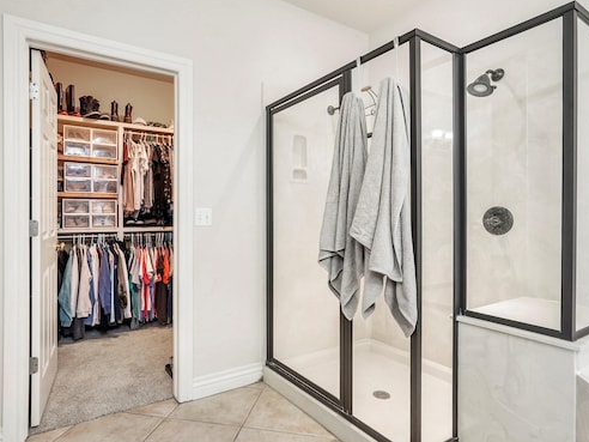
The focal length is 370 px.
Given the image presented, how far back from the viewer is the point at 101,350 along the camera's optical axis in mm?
3069

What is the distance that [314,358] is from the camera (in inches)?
86.2

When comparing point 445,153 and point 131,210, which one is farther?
point 131,210

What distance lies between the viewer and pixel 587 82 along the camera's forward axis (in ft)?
4.98

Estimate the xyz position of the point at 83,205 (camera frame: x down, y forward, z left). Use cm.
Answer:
(-15, 355, 208)

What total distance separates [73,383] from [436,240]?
245cm

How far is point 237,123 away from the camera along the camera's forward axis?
2.46 m

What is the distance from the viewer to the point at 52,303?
2248mm

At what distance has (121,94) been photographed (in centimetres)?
409

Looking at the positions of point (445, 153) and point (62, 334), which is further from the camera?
point (62, 334)

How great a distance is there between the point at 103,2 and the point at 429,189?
1983 mm

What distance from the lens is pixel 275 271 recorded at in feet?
8.10

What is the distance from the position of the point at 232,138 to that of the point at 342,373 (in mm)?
1583

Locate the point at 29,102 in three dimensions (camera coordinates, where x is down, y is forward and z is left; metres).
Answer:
(-0.60, 1.81, 1.34)

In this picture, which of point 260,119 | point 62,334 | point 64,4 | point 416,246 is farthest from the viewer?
point 62,334

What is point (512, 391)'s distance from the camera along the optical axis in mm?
1509

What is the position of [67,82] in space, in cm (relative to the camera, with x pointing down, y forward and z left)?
(-145, 378, 237)

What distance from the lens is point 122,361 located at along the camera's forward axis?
9.30ft

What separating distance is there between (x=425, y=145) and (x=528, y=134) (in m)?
0.50

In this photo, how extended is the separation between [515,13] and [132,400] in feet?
10.8

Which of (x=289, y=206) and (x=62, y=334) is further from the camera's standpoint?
(x=62, y=334)

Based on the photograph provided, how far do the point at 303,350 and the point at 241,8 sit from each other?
2283 millimetres

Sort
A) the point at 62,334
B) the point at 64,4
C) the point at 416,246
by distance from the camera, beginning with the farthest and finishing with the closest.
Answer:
1. the point at 62,334
2. the point at 64,4
3. the point at 416,246
